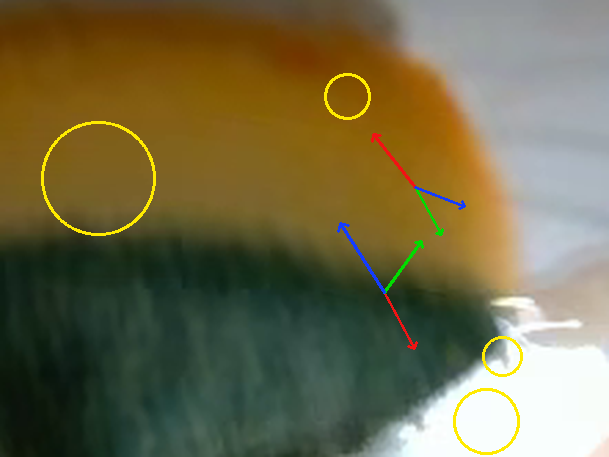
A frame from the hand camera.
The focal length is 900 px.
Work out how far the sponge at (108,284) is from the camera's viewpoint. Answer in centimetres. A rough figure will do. 8 cm
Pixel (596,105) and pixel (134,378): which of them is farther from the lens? Pixel (596,105)
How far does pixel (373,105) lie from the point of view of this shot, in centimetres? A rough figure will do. 9 cm
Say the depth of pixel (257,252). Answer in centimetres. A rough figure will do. 8 cm
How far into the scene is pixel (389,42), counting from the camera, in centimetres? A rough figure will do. 9 cm
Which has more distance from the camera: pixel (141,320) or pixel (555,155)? Pixel (555,155)
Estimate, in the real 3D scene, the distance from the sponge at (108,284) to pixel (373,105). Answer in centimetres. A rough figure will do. 3 cm
